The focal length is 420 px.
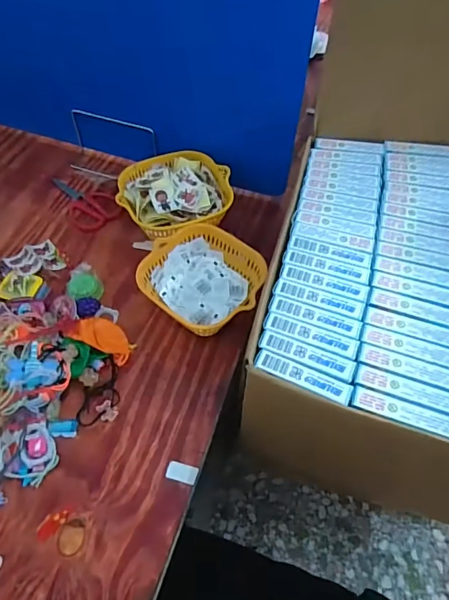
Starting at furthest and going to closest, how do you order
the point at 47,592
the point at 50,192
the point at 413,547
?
1. the point at 413,547
2. the point at 50,192
3. the point at 47,592

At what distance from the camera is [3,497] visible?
42.6 centimetres

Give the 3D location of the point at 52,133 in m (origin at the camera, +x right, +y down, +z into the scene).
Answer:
(-0.368, -0.357, 0.906)

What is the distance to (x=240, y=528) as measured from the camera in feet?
3.18

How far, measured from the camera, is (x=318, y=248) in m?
0.47

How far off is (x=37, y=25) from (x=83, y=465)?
0.81 metres

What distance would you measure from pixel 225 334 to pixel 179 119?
0.70 m

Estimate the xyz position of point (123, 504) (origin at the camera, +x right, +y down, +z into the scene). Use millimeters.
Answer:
(-101, 204, 424)

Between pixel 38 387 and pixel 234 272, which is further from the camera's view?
pixel 234 272

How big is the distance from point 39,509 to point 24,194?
47.5 cm

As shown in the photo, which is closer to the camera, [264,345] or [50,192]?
[264,345]

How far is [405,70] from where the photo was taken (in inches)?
20.07

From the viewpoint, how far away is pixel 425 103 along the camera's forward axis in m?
0.54

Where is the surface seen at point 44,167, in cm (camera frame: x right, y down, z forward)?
(-30.3, -22.3, 71.4)

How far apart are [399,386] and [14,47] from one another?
2.869ft

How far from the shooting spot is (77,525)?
1.352 feet

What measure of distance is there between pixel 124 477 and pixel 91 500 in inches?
1.46

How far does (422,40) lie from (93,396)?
552 mm

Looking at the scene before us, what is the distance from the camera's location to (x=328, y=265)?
1.493ft

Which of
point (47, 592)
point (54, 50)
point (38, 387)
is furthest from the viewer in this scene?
point (54, 50)

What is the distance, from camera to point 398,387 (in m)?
0.39

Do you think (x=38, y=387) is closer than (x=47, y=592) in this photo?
No

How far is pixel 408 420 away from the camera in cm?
37.2
